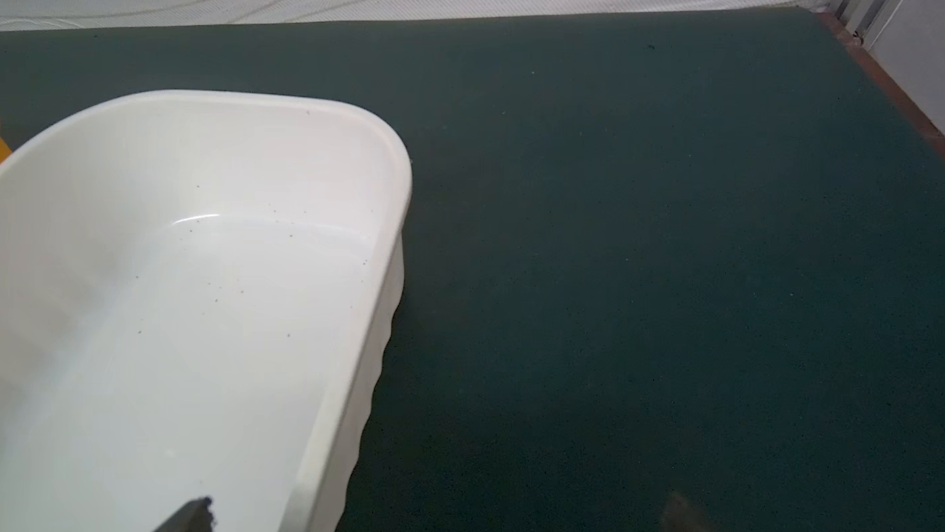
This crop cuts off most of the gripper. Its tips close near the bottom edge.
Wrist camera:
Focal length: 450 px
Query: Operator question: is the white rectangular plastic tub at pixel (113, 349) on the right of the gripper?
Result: No
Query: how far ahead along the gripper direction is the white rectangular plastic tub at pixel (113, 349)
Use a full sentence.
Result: Ignoring sideways offset, the white rectangular plastic tub at pixel (113, 349) is ahead of the fingertips along the gripper's axis by 10.0 centimetres.
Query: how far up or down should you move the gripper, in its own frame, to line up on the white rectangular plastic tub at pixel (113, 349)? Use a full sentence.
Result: The TCP, moving up or down in gripper coordinates to center on the white rectangular plastic tub at pixel (113, 349), needs to go 3.0 centimetres down.
